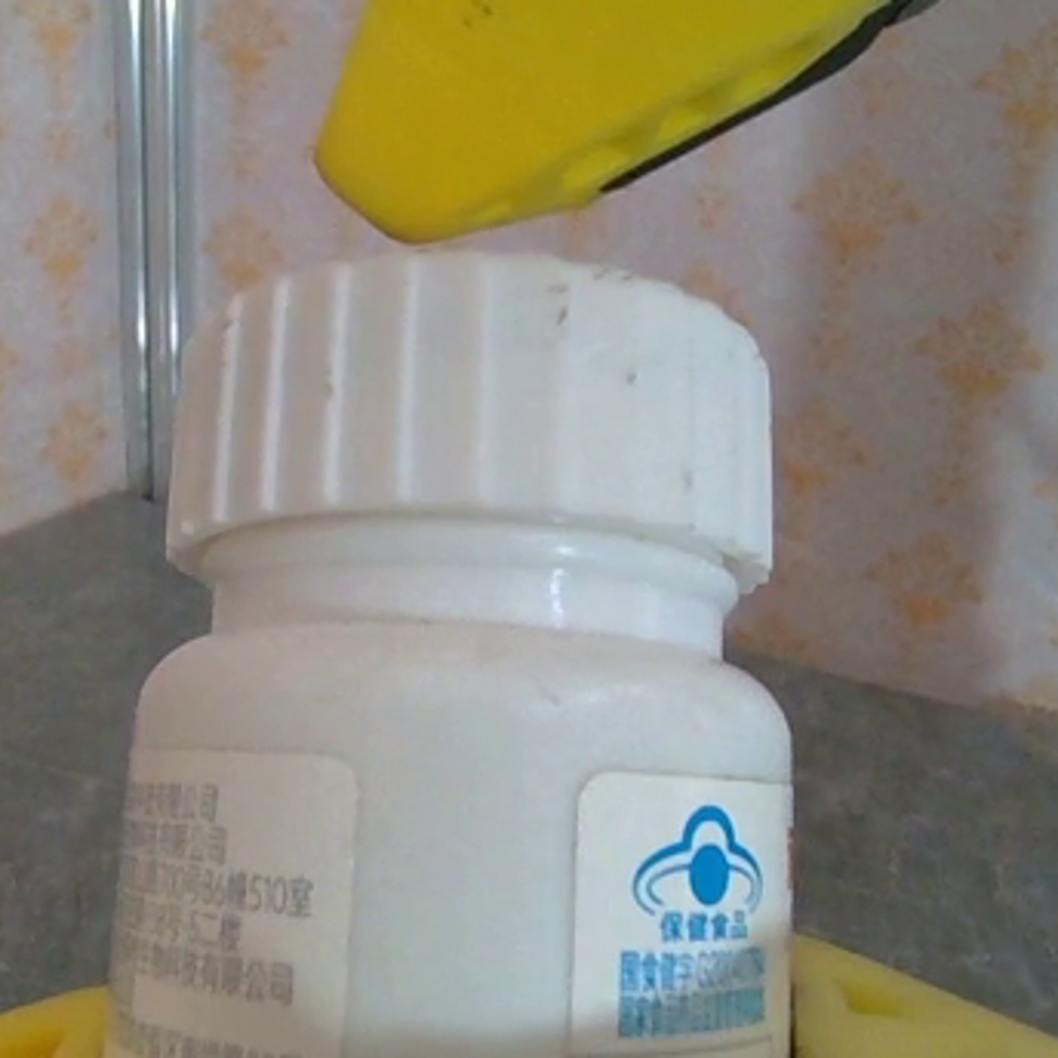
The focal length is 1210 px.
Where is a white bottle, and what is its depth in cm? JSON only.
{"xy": [456, 850], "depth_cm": 6.1}
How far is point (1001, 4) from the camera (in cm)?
54.4
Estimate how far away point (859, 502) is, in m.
0.639
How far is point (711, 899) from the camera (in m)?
0.066
